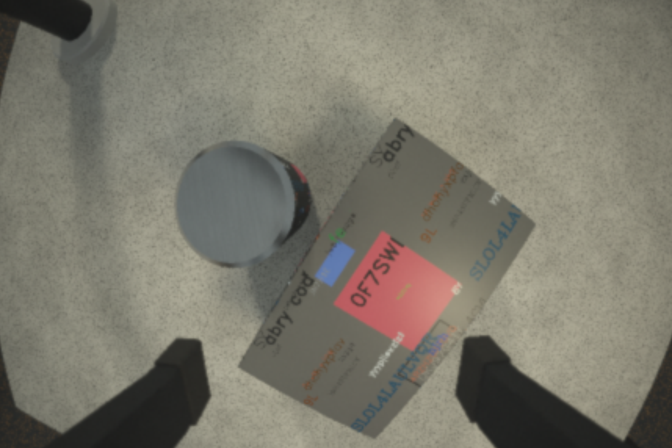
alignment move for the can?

51 mm to the left, 48 mm up

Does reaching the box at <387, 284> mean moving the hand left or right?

right

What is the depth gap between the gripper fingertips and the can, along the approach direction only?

93 mm

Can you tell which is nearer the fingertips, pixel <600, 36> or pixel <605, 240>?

pixel <605, 240>

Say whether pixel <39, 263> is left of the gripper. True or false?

true

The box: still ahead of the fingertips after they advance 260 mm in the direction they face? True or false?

false

